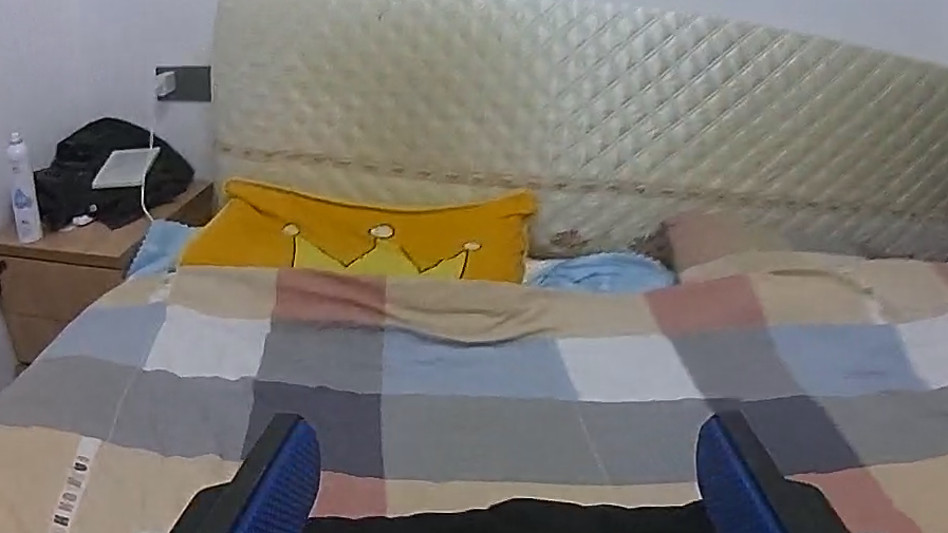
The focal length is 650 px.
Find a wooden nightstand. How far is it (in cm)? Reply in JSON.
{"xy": [66, 272], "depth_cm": 107.0}
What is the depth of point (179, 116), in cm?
138.9
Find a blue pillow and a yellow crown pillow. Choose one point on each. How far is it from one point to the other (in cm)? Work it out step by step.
Blue pillow: pixel (594, 274), depth ≈ 119.1 cm
Yellow crown pillow: pixel (361, 230), depth ≈ 115.0 cm
Gap across the image ≈ 42.9 cm
Depth gap = 119.1 - 115.0 = 4.1 cm
Total distance = √(gap across the image² + depth gap²) = √(42.9² + 4.1²) = 43.1 cm
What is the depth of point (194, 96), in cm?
136.8
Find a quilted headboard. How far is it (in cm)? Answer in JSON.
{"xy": [594, 103], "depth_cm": 125.3}
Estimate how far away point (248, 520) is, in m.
0.08
